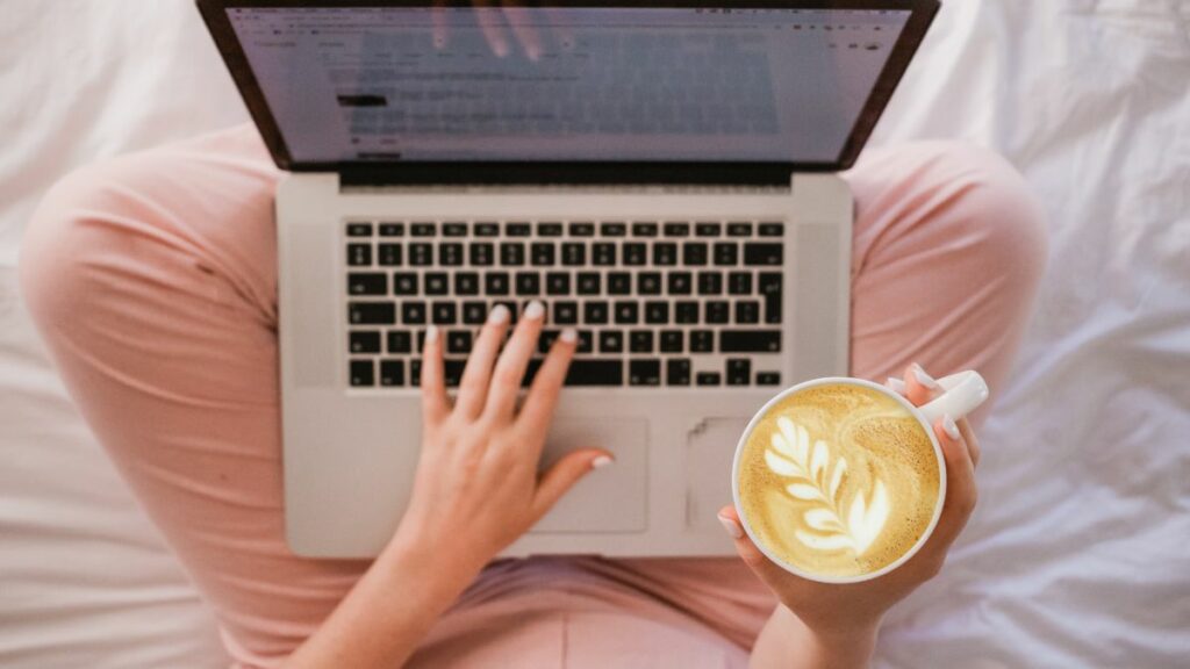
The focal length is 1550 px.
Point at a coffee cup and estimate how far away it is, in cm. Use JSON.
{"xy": [846, 475], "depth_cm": 72.2}
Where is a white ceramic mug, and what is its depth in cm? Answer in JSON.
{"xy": [927, 414], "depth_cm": 72.7}
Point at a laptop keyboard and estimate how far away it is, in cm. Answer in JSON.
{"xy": [580, 288], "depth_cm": 92.0}
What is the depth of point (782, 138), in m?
0.899
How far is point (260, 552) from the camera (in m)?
0.952
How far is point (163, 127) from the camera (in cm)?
104.0
